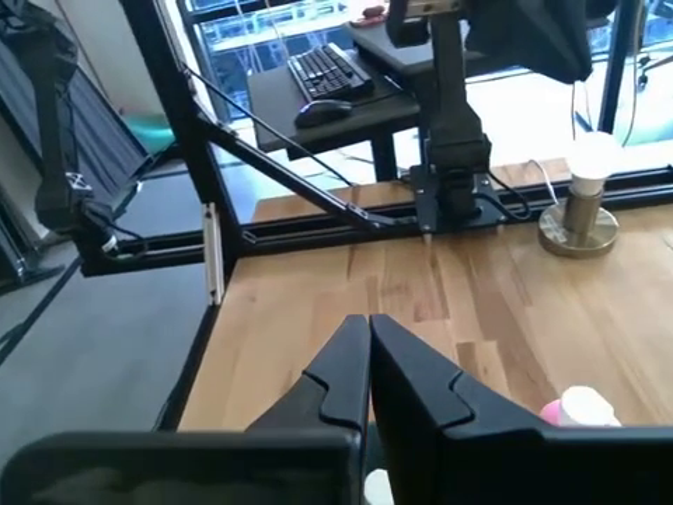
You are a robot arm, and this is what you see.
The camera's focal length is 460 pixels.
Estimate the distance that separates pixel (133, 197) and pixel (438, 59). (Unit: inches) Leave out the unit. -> 116
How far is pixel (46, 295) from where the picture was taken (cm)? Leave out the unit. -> 233
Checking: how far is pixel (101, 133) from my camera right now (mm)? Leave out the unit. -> 2943
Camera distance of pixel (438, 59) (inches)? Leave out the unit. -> 23
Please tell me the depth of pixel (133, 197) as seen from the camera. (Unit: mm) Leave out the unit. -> 3119
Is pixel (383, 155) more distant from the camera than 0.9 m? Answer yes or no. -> yes
